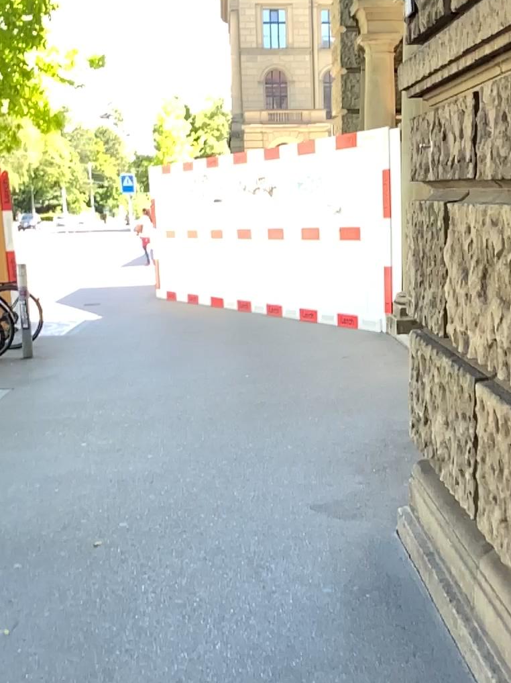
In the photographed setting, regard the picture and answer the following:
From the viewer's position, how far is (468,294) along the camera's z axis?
314 centimetres

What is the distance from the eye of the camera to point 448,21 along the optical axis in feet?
10.4

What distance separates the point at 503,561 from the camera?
2.79 m

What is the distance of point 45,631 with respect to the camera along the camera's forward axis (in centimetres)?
363

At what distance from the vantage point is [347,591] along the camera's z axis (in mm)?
3796

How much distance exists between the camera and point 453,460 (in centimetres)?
350

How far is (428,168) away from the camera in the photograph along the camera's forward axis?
3.67 meters

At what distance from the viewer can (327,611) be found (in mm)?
3617

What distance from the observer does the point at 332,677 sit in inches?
122
